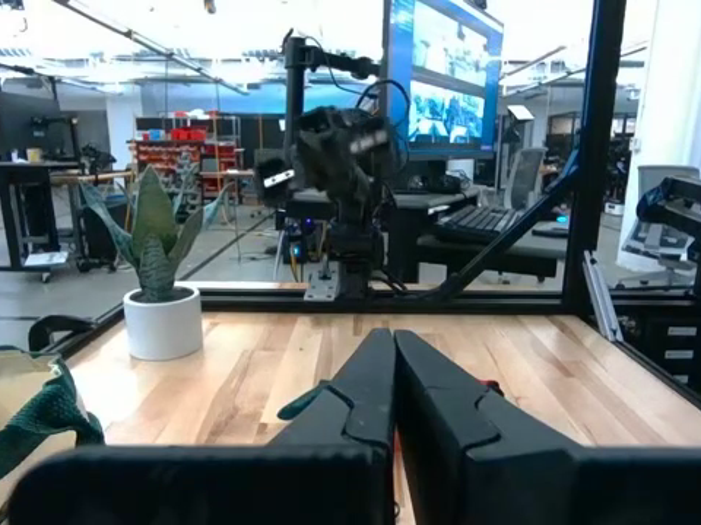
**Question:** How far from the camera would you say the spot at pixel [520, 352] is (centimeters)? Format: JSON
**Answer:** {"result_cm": 63.5}

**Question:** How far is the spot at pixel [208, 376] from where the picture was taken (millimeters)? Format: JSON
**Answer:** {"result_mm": 556}

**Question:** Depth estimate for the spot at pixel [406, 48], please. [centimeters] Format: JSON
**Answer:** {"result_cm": 108.4}

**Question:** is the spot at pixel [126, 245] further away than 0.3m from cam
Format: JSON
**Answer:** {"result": true}

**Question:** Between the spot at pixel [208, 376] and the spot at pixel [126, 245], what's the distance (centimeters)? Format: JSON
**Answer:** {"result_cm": 19.6}

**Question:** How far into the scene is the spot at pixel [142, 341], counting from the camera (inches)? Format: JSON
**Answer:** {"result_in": 23.6}

